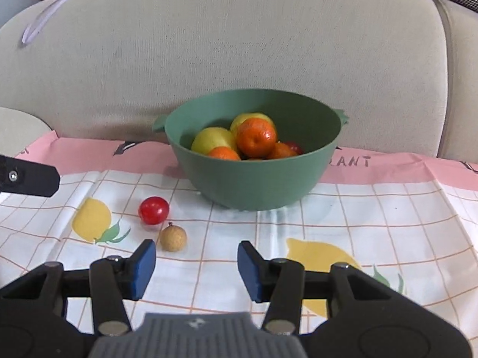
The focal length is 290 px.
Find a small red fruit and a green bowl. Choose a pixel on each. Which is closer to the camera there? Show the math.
Small red fruit: pixel (154, 210), depth ≈ 28.8 cm
Green bowl: pixel (250, 185), depth ≈ 24.9 cm
Compare the depths: 24.9 < 28.8
Closer to the camera: green bowl
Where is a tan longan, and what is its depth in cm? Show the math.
Pixel: (173, 237)
Opposite edges: (158, 235), (186, 241)
Apparent span = √((186 − 158)² + (241 − 235)²) = 29 px
Physical span ≈ 2.8 cm
Depth = focal length × physical span / apparent span = 290 × 2.8 / 29 = 28.0 cm
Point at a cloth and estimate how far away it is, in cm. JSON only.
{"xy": [372, 223], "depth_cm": 26.0}
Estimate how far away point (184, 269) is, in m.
0.25
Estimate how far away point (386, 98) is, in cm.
36.1
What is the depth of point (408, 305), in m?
0.05
